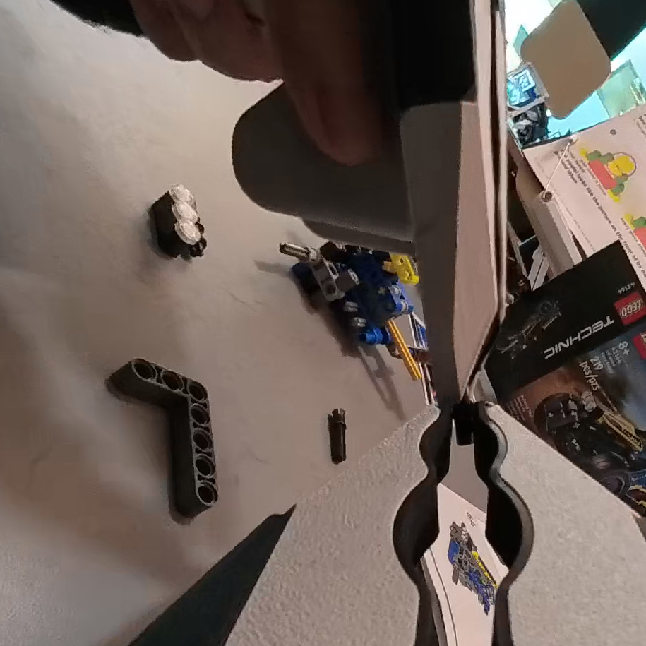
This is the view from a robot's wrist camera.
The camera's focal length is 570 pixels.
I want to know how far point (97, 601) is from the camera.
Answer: 0.123 m
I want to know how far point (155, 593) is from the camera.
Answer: 0.133 m
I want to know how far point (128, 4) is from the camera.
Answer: 0.173 m
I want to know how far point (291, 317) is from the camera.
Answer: 0.258 m
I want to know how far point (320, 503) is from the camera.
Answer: 0.095 m
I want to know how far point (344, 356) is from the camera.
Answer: 0.277 m
